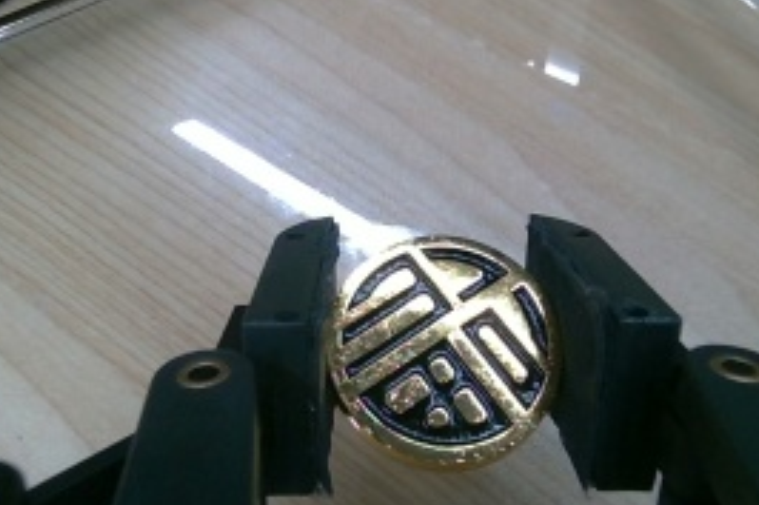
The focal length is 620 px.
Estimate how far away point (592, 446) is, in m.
0.075
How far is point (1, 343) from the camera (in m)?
0.128
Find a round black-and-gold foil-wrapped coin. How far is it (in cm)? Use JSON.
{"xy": [440, 329], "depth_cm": 7.4}
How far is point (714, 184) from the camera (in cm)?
15.5
